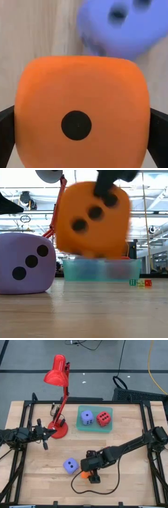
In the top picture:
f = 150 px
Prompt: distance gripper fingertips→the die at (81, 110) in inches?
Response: 1.3 inches

